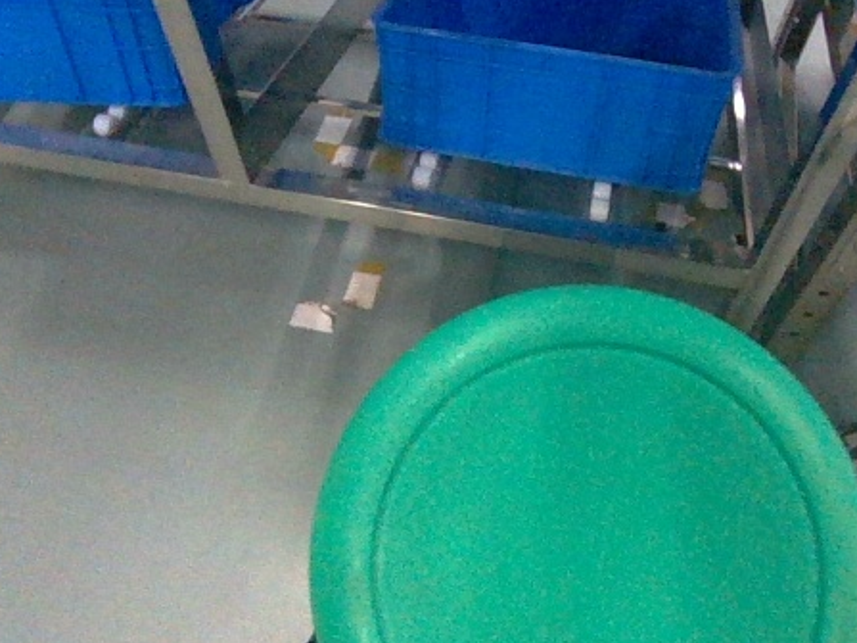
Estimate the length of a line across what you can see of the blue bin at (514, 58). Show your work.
True span ≈ 40.2 cm
Opposite edges: (379, 44), (732, 83)
Span in the image = √((732 - 379)² + (83 - 44)²) = 355 px
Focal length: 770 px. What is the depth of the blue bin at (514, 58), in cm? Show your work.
Distance from the camera = focal length × true span / span in the image = 770 × 40.2 / 355 = 87.2 cm
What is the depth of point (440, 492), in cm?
6.7
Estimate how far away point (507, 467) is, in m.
0.068
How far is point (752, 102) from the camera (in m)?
1.108
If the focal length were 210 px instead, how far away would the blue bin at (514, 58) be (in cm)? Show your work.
Distance from the camera = focal length × true span / span in the image = 210 × 40.2 / 355 = 23.8 cm
